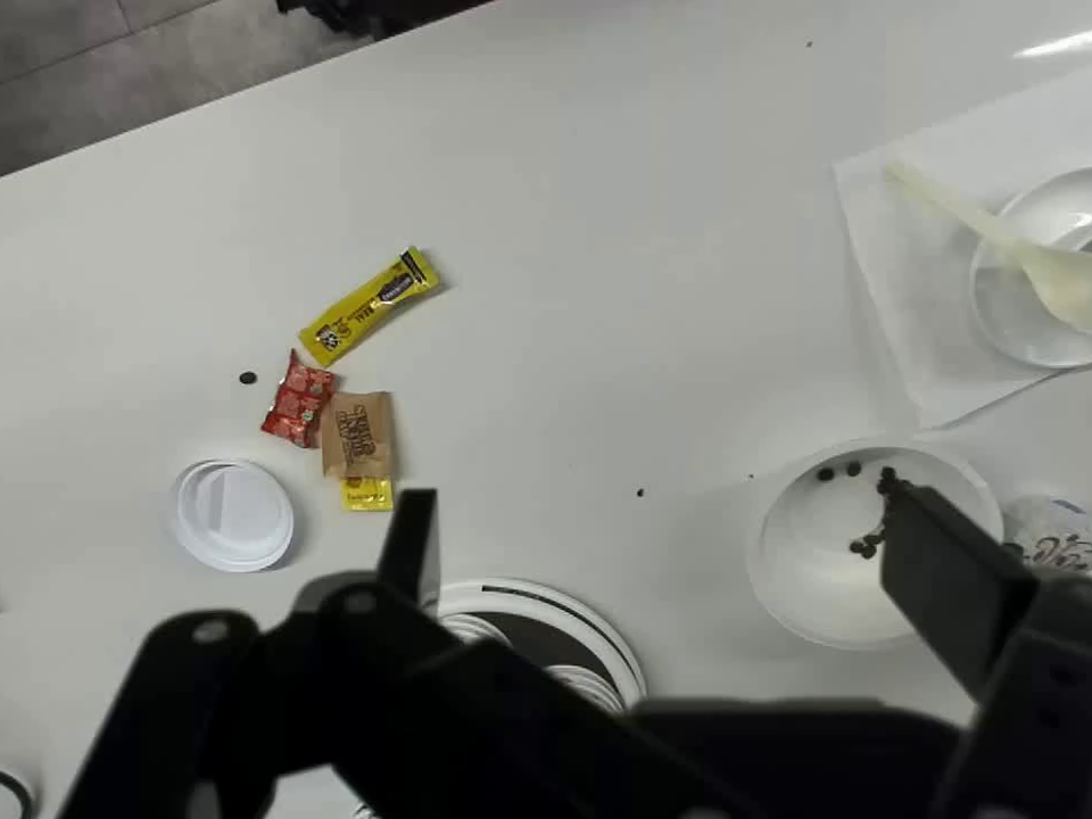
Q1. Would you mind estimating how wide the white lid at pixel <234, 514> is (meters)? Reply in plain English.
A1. The span of the white lid at pixel <234, 514> from edge to edge is 0.091 m.

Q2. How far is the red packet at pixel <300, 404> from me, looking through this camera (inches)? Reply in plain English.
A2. From where the picture was taken, the red packet at pixel <300, 404> is about 22.7 in away.

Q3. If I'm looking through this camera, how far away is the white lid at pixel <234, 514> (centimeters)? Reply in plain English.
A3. The distance between the lens and the white lid at pixel <234, 514> is 62.2 cm.

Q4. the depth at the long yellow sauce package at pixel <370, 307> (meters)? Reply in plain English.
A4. The long yellow sauce package at pixel <370, 307> sits 0.545 m from the camera.

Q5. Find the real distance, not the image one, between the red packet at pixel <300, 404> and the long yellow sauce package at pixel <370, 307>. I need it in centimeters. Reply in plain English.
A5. The distance separating the red packet at pixel <300, 404> and the long yellow sauce package at pixel <370, 307> is roughly 8.8 cm.

